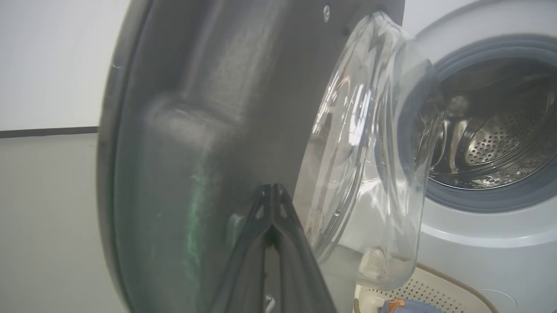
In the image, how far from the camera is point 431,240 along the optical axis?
19.52 inches

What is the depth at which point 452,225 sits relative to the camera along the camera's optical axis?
18.53 inches

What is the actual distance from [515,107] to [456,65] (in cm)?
13.8

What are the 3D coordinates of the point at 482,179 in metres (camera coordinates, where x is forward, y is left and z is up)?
(0.435, -0.434, -0.019)

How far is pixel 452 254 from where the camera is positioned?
48.2 centimetres

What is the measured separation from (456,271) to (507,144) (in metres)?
0.309

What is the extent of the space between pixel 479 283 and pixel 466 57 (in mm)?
503

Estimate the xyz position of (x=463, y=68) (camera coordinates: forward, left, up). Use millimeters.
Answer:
(362, -331, 181)

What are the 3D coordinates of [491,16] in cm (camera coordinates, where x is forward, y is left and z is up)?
(31.5, -34.4, 24.8)

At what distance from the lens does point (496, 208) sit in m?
0.423

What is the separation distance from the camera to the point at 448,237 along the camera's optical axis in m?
0.476

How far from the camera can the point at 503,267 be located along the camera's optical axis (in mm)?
440

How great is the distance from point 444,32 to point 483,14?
57mm

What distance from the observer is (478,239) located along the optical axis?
0.449m

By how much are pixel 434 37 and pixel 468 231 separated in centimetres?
41.2

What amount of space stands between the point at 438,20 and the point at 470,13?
0.148 feet

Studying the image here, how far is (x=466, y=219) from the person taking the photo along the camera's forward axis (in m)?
0.456

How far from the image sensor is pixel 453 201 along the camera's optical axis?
0.460 m
